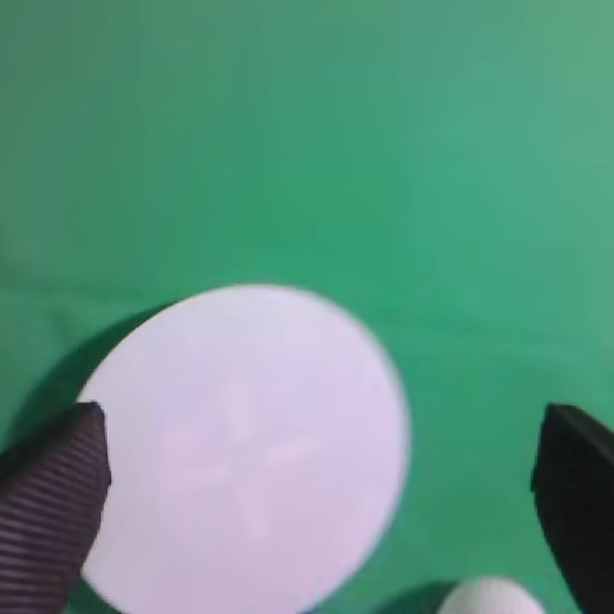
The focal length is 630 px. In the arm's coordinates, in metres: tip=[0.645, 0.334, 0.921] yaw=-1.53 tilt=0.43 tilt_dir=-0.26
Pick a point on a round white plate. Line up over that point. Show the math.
Round white plate: pixel (247, 448)
Going straight down, the gripper lands at: (284, 386)
Error right in the picture ≈ -0.012 m
Error up in the picture ≈ -0.022 m
Picture right, in the arm's axes = (cos(yaw), sin(yaw)) = (cos(-1.53), sin(-1.53)) = (0.041, -0.999)
Picture up, in the arm's axes = (-sin(yaw), cos(yaw)) = (0.999, 0.041)
Move = error right × picture right + error up × picture up = -0.012 × (0.041, -0.999) + (-0.022) × (0.999, 0.041) = (-0.022, 0.011) m
Target = tip + move = (0.645, 0.334) + (-0.022, 0.011) = (0.623, 0.345) m
Length of the move = √((-0.022)² + 0.011²) = 0.025 m
Lined up before moving (within 0.02 m)? 0.025 ≥ 0.02, so no
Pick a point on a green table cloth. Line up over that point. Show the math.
Green table cloth: pixel (418, 192)
Going straight down, the gripper lands at: (284, 386)
Error right in the picture ≈ 0.050 m
Error up in the picture ≈ 0.071 m
Picture right, in the arm's axes = (cos(yaw), sin(yaw)) = (cos(-1.53), sin(-1.53)) = (0.041, -0.999)
Picture up, in the arm's axes = (-sin(yaw), cos(yaw)) = (0.999, 0.041)
Move = error right × picture right + error up × picture up = 0.050 × (0.041, -0.999) + 0.071 × (0.999, 0.041) = (0.073, -0.047) m
Target = tip + move = (0.645, 0.334) + (0.073, -0.047) = (0.718, 0.287) m
Length of the move = √(0.073² + (-0.047)²) = 0.087 m
Lined up before moving (within 0.02 m)? 0.087 ≥ 0.02, so no
